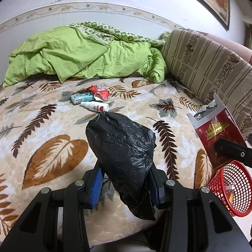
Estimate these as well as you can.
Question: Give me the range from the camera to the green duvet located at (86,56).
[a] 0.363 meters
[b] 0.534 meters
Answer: b

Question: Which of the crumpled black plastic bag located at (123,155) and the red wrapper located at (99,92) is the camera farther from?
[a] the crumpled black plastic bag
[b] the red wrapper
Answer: b

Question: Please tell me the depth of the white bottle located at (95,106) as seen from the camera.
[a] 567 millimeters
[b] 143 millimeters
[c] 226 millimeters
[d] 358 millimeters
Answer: d

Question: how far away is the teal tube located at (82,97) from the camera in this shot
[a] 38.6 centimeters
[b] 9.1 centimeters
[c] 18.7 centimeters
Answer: a

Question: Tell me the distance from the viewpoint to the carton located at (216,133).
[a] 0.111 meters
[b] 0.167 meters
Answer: a

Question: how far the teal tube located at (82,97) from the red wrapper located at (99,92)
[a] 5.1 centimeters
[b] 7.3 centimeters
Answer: b

